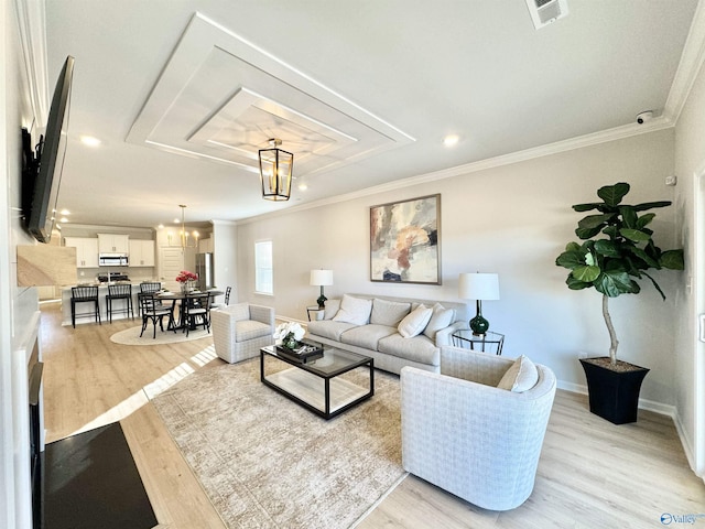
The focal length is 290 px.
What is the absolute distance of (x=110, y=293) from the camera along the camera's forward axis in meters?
6.91

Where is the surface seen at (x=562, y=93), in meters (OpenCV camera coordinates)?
(1.62, -1.33, 2.23)

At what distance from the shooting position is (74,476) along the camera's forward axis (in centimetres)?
127

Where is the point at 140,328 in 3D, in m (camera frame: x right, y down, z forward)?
(-4.55, 1.38, 6.19)

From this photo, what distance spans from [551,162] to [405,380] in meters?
3.04

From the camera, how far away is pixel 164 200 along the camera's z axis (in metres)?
5.62

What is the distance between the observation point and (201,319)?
7.11 meters

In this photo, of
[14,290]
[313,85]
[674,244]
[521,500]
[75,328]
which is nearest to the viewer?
[14,290]

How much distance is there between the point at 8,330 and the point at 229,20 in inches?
66.5

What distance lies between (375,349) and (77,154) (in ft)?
13.7

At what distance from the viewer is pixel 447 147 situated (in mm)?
3275

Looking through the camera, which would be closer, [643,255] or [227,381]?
[643,255]

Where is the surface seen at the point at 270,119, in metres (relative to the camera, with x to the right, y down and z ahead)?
(-0.74, -1.30, 2.59)

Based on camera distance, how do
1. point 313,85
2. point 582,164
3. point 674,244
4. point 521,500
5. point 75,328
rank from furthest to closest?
point 75,328 → point 582,164 → point 674,244 → point 313,85 → point 521,500

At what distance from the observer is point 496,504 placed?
1.67 meters

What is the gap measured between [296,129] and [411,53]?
1.36 metres

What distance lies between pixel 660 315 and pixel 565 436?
1515 mm

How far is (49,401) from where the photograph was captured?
3.03 metres

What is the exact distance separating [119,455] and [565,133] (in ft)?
14.2

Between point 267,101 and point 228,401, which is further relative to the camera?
point 228,401

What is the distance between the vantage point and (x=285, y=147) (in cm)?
325

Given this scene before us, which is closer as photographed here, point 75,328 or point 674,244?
point 674,244

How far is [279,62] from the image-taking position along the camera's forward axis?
1847 mm
